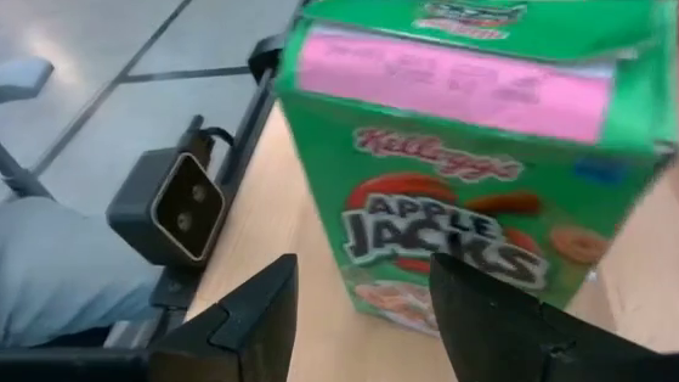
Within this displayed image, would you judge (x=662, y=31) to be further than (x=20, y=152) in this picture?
No

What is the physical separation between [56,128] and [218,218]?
2330mm

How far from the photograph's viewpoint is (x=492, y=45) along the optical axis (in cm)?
7.2

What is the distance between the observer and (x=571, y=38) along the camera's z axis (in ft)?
0.23

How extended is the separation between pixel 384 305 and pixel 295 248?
65 millimetres

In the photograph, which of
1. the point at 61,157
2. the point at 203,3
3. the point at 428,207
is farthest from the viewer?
the point at 203,3

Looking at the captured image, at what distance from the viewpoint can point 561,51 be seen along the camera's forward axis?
2.71 inches

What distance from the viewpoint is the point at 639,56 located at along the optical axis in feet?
0.22

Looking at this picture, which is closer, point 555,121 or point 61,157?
point 555,121

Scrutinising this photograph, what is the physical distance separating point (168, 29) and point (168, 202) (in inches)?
109.10

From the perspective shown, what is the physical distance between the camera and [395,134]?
3.10 inches

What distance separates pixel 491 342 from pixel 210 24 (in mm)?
2714

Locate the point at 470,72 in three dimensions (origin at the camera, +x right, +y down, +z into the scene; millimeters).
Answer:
(23, -21, 71)

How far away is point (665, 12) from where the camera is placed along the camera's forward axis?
2.75 inches

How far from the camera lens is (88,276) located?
1.720 ft

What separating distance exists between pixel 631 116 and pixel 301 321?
150 mm

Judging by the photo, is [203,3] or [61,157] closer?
[61,157]

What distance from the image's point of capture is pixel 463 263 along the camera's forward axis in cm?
9.9

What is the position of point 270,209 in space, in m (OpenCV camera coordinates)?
(-0.040, 0.011, 0.226)

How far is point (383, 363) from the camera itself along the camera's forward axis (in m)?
0.16

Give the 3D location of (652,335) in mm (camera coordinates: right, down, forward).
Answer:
(118, 54, 149)

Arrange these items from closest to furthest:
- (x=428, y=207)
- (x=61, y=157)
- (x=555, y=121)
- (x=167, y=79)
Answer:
(x=555, y=121)
(x=428, y=207)
(x=61, y=157)
(x=167, y=79)

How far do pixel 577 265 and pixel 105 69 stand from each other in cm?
279.4
